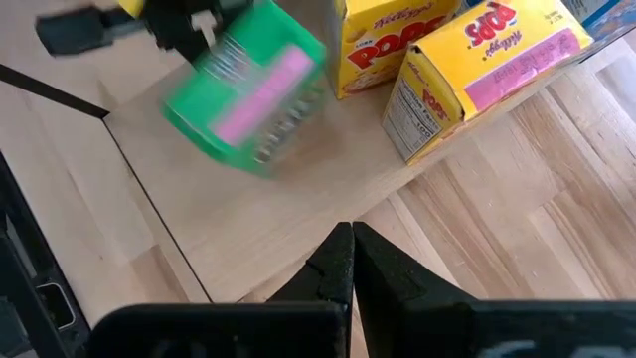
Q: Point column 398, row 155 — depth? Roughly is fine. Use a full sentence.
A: The estimated depth of point column 398, row 155 from the camera is 264 mm.
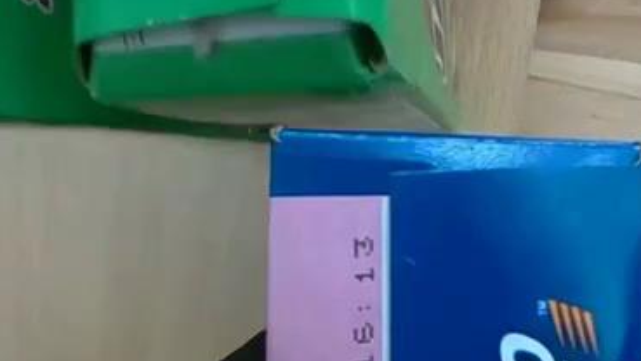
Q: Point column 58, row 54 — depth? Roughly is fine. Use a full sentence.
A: The estimated depth of point column 58, row 54 from the camera is 89 mm.
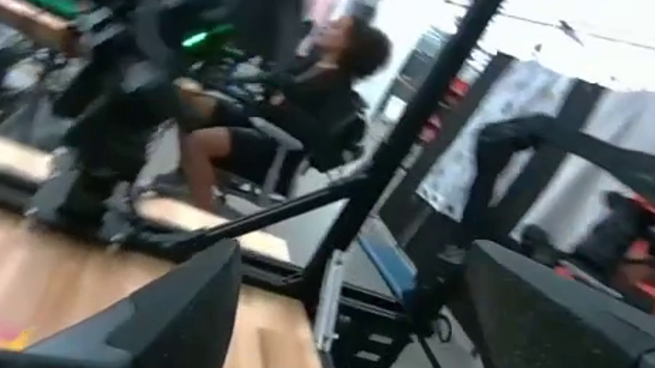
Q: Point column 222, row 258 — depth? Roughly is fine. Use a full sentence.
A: The estimated depth of point column 222, row 258 from the camera is 91 mm.
